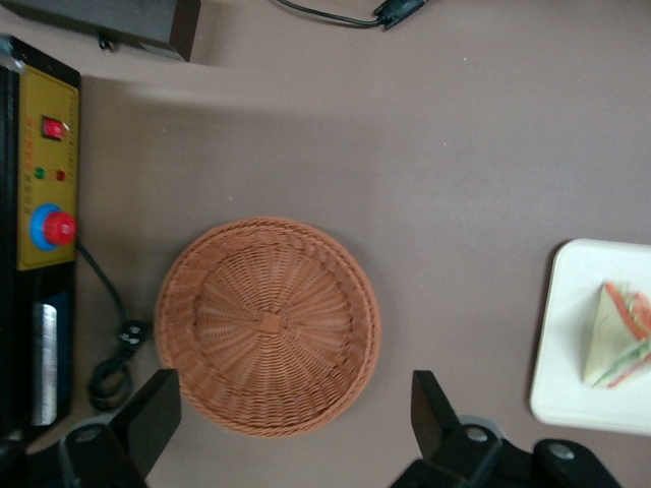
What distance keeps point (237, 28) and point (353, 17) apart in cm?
15.5

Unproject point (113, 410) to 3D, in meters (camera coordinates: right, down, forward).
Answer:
(-0.312, 0.234, 0.569)

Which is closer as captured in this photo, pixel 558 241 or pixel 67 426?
pixel 558 241

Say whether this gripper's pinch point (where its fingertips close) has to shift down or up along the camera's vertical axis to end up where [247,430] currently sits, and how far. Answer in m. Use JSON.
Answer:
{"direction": "down", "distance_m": 0.191}

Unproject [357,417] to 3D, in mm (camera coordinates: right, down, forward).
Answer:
(43, 246, 576)

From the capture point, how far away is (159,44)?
477 mm

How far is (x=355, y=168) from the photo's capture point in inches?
21.15

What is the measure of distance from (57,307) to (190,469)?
306mm

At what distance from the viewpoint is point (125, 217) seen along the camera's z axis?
1.801 feet

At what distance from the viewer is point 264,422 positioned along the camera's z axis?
0.537 meters

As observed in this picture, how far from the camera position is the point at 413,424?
0.144 meters

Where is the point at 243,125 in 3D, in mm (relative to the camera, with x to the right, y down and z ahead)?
(-115, -168, 534)

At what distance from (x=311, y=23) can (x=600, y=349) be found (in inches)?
23.65

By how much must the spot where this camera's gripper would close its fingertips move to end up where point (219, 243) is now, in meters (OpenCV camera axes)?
(-0.129, -0.060, 0.348)

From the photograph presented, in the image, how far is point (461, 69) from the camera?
523mm

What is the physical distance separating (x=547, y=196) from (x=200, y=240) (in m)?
0.467

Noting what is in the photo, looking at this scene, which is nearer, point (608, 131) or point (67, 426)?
point (608, 131)

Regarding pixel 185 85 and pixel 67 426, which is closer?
pixel 185 85

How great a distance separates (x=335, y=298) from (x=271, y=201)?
159mm

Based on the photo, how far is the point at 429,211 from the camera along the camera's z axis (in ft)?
1.779

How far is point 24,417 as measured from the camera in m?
0.472

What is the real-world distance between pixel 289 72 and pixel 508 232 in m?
0.369

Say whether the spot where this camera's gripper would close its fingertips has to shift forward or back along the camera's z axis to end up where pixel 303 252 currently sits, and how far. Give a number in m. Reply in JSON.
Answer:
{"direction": "forward", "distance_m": 0.365}

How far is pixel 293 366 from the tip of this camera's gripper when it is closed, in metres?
0.407

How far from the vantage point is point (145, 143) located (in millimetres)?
538
